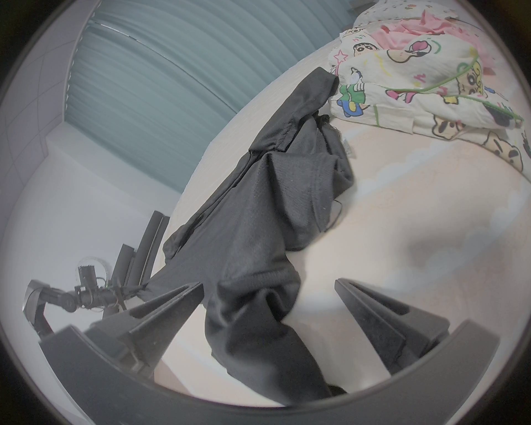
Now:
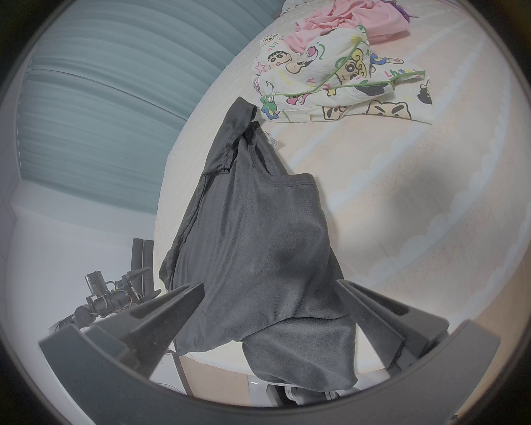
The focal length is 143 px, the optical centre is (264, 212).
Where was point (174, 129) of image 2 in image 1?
[224, 119]
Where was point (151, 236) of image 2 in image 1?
[169, 213]
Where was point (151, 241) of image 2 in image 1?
[168, 218]
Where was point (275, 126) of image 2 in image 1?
[350, 127]
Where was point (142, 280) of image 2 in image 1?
[147, 251]
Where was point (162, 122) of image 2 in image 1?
[214, 109]
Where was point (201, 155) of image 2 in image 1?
[243, 146]
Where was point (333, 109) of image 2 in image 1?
[448, 122]
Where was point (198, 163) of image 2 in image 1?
[236, 154]
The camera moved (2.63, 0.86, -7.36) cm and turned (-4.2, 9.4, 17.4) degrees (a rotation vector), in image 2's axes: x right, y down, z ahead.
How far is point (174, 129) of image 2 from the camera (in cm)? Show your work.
Same point in image 1: (224, 119)
Lens distortion: too large to triangulate
Estimated depth: about 124.5 cm
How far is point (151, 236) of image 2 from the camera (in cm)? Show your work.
Same point in image 1: (169, 213)
Lens distortion: too large to triangulate
Estimated depth: about 187.3 cm
